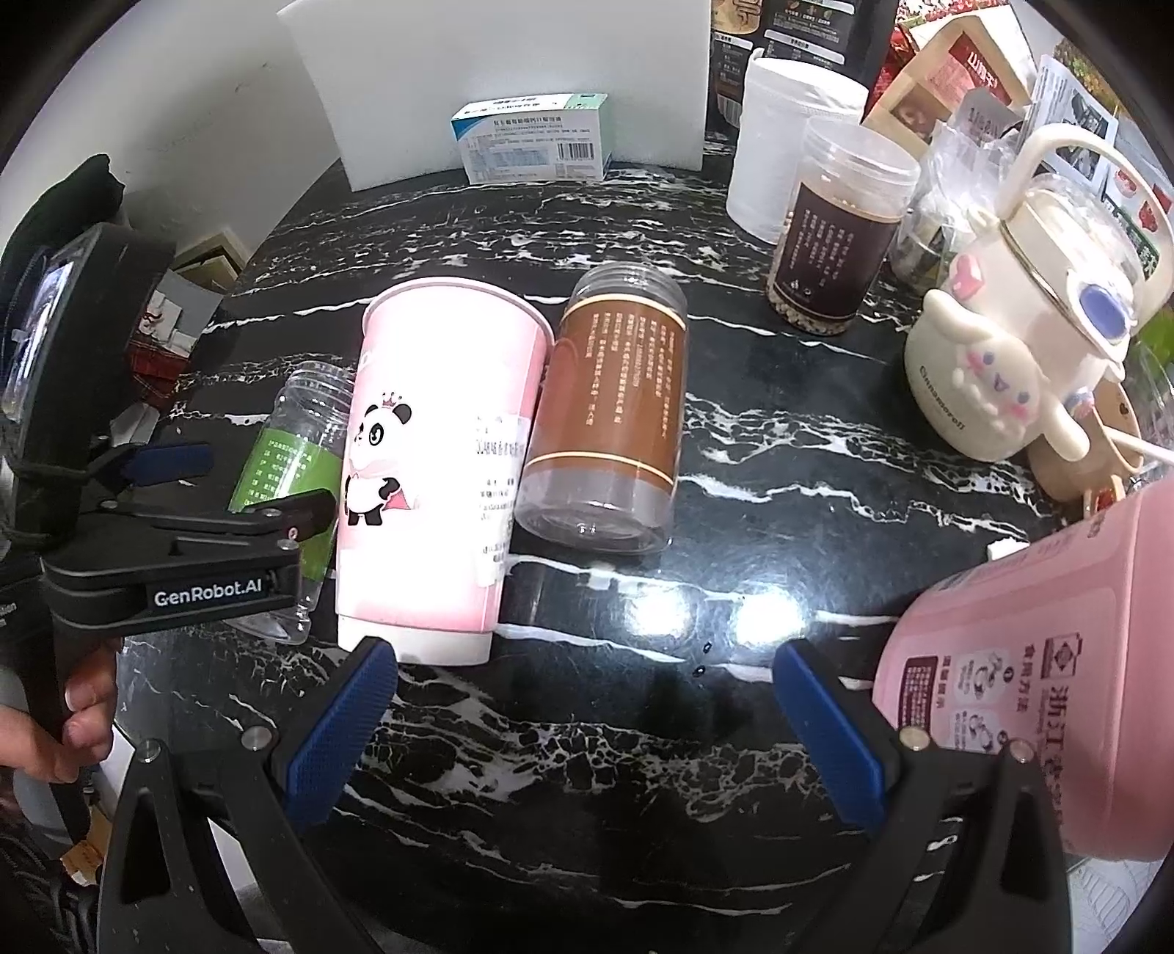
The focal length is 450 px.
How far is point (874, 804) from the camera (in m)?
0.054
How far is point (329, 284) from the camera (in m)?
0.289
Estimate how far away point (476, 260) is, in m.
0.275
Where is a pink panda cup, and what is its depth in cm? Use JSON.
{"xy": [454, 352], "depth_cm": 15.0}
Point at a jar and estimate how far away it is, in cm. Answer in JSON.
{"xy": [605, 448], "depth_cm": 14.9}
